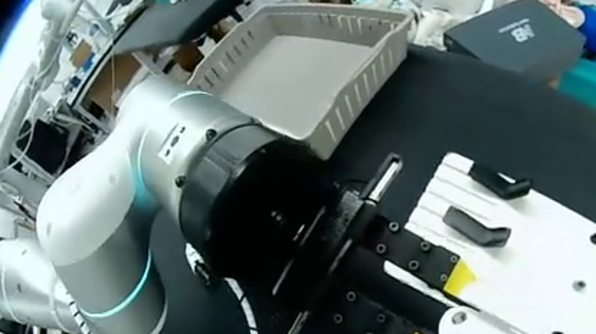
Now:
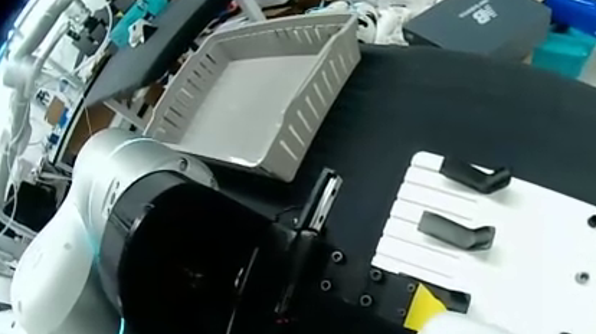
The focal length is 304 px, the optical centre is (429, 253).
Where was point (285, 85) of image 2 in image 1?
[336, 70]
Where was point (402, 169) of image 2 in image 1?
[433, 165]
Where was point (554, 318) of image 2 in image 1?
[550, 317]
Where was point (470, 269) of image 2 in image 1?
[483, 263]
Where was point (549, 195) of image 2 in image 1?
[560, 209]
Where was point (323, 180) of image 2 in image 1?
[387, 162]
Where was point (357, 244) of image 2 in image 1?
hidden
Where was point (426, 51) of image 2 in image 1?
[466, 60]
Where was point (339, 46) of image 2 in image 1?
[391, 43]
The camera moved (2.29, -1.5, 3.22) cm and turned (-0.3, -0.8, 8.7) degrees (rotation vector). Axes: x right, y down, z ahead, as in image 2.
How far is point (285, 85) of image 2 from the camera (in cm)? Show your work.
Match in image 1: (336, 70)
Lens distortion: too large to triangulate
Depth ≈ 37.1 cm
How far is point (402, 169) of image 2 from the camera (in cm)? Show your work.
Match in image 1: (433, 165)
Lens distortion: small
With the camera's turn undone = (433, 165) rotated by (0.3, 0.8, -8.7) degrees = (424, 163)
Shift in x = 424 - 402 = 22 px
Pixels from centre = 424 - 429 = -5 px
Depth = (focal length · move right - pixels from centre · move ahead) / shift = (304 · 2.29 - (-5) · 3.22) / 22 = (696.16 - (-16.1)) / 22 = 712.26 / 22 = 32.4 cm
